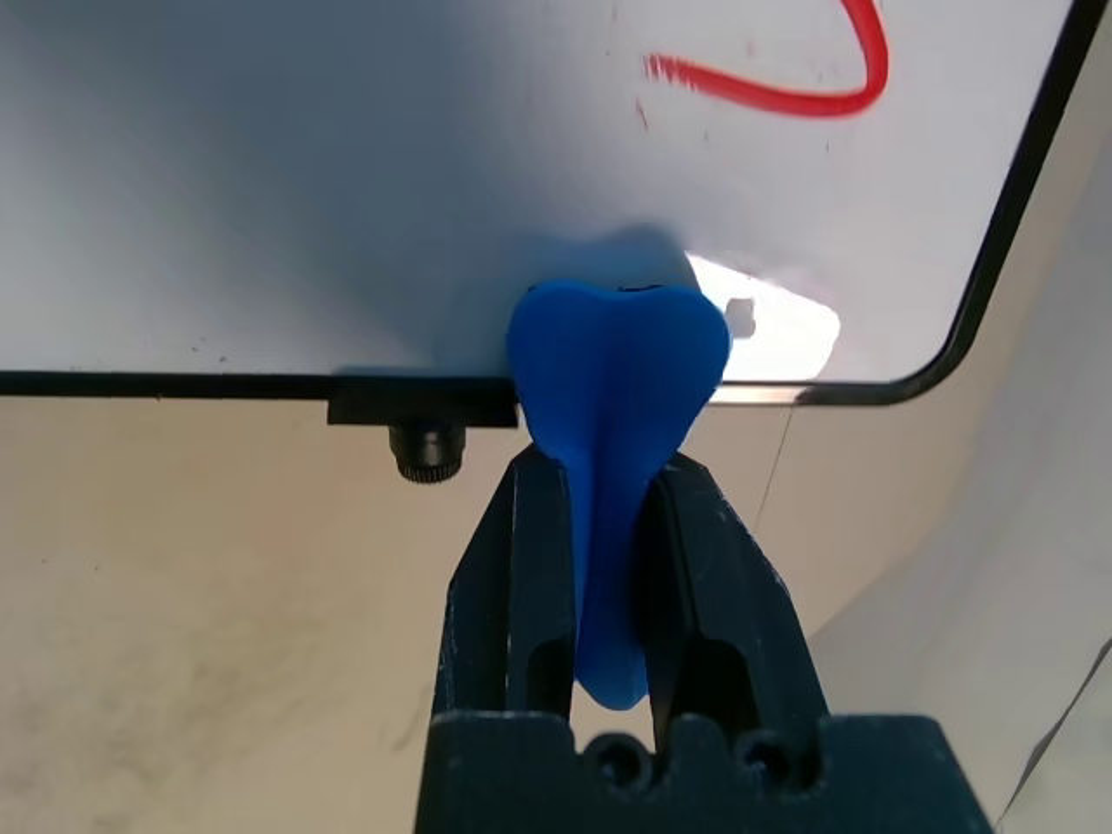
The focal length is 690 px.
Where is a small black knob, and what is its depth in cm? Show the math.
Pixel: (426, 447)
Edges: (393, 452), (463, 452)
Size in the image = 463 - 393 = 70 px
Actual size: about 1.4 cm
Depth = focal length * actual size / size in the image = 690 * 1.4 / 70 = 13.8 cm
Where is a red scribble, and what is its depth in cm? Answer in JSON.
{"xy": [786, 105], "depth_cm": 10.9}
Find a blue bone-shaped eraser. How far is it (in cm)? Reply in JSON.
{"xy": [615, 369], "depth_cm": 10.7}
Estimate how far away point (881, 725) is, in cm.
6.5
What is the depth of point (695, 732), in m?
0.06
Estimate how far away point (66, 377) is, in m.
0.13
